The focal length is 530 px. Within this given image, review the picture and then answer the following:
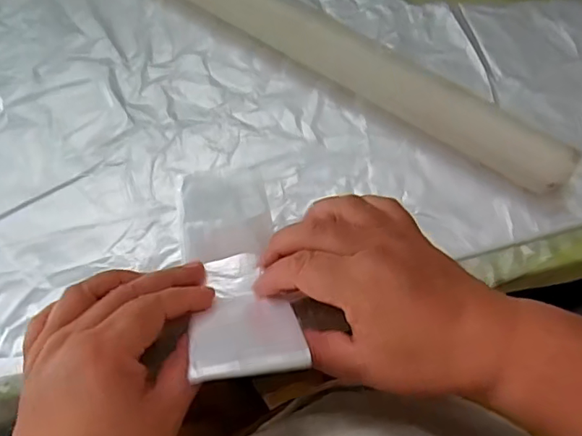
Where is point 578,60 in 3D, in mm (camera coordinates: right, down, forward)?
(231, -127, 429)

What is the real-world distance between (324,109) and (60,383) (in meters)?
0.26

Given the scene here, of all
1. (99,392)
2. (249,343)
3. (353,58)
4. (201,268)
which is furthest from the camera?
(353,58)

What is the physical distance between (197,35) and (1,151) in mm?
169

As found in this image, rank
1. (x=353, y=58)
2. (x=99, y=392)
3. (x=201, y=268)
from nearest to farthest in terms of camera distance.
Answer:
1. (x=99, y=392)
2. (x=201, y=268)
3. (x=353, y=58)

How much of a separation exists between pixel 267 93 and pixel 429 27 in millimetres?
145

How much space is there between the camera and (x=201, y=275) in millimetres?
349

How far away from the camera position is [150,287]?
0.32 metres

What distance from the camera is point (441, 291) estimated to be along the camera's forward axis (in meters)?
0.29

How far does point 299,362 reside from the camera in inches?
11.27

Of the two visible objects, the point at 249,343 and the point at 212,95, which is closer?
the point at 249,343

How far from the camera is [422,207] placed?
0.38m

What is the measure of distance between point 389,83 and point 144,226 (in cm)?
20.0

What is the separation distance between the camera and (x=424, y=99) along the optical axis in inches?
14.97

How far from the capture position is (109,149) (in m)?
0.38

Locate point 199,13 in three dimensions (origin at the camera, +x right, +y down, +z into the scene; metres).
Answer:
(-0.073, -0.164, 0.425)

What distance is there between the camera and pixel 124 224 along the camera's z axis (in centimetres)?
36.5

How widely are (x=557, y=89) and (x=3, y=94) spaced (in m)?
0.42

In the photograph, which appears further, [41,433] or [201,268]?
[201,268]

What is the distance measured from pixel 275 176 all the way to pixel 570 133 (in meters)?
0.23

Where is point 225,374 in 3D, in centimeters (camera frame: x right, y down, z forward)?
(-3.4, 8.1, 27.6)

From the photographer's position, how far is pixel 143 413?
0.918 feet

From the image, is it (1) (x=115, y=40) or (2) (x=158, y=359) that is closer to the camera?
(2) (x=158, y=359)
